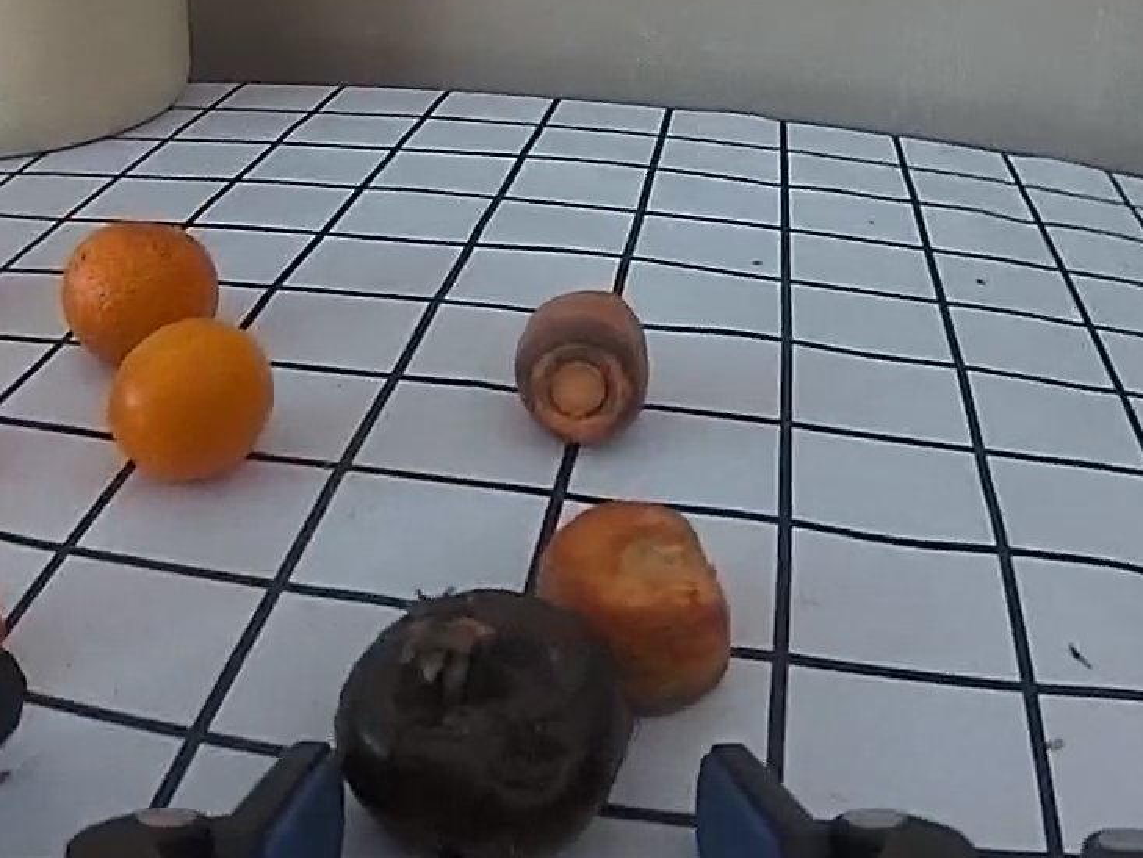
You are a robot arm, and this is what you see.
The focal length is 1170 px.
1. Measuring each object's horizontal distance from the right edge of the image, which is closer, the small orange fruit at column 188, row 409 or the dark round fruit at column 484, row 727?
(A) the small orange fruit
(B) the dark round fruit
B
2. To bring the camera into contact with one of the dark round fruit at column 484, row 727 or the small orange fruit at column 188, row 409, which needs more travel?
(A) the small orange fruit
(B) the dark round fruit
A
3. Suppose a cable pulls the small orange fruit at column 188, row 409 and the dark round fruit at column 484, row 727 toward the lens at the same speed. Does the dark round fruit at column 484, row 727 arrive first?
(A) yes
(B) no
A
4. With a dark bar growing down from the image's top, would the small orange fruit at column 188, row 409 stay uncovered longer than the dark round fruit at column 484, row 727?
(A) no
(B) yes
A
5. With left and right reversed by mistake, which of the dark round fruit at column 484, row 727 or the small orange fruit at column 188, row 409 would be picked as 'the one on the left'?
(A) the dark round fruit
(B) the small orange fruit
A
